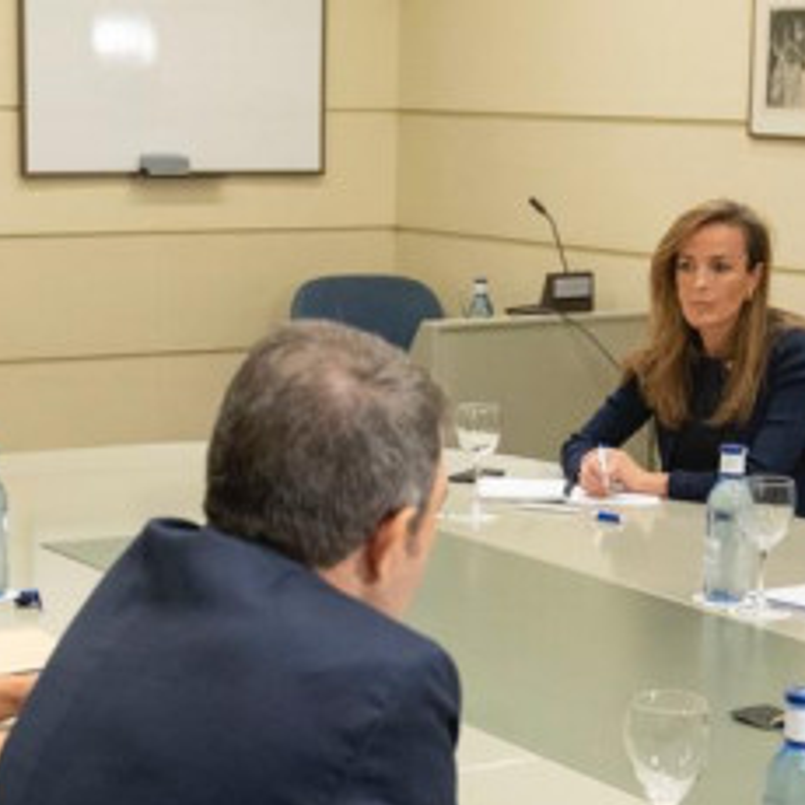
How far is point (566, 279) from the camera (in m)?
6.10
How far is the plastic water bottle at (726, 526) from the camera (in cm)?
324.4
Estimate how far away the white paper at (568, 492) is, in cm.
410.2
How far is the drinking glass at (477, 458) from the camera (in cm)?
402.3
